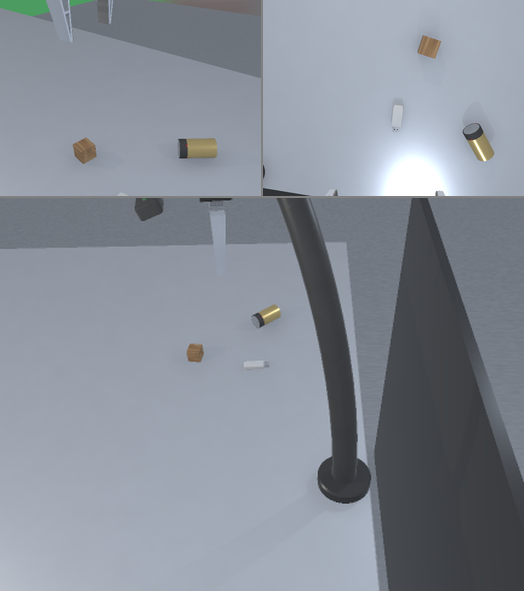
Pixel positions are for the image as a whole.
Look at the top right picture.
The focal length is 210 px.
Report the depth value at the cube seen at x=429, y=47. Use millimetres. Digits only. 315
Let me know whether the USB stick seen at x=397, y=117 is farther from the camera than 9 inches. Yes.
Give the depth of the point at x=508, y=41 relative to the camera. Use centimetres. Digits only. 33.0
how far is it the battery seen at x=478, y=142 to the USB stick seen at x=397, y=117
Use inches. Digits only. 5.8
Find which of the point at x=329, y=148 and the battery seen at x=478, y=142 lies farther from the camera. point at x=329, y=148
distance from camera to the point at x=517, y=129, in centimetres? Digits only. 37.4
